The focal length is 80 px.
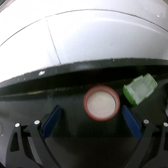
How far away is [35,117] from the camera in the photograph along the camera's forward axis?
0.116 metres

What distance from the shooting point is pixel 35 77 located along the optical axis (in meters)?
0.116

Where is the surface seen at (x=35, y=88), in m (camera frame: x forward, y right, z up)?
(0.138, -0.098, -0.009)

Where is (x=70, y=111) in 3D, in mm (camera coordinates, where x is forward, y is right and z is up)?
(120, -21, -43)

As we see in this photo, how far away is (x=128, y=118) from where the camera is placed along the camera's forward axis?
79 mm

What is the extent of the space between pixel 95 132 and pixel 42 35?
149 mm

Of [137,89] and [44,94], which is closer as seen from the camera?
[137,89]

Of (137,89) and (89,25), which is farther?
(137,89)

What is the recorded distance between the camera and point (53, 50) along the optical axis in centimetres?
9.8

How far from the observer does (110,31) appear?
0.081 m

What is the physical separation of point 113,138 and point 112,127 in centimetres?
1.8

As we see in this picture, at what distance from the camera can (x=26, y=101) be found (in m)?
0.134

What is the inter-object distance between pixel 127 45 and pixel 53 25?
10.7cm

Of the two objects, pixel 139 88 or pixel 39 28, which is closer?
pixel 39 28

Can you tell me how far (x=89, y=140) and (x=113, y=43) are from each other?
144mm

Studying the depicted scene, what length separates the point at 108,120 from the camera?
0.351 ft

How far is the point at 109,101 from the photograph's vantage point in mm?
110
